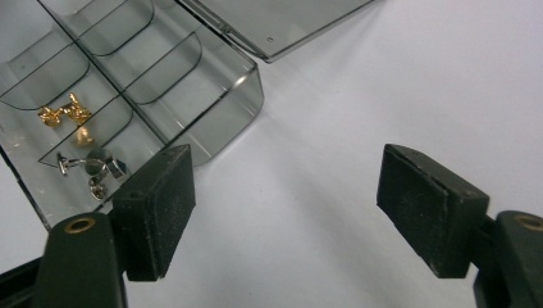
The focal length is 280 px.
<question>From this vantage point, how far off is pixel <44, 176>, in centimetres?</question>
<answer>16.5 cm</answer>
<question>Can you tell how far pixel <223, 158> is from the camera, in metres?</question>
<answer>0.171 m</answer>
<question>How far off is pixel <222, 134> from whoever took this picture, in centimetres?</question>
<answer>17.6 cm</answer>
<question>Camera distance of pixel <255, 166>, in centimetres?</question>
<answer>16.7 cm</answer>
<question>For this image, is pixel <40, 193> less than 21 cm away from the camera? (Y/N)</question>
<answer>Y</answer>
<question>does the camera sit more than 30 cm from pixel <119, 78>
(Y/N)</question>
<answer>N</answer>
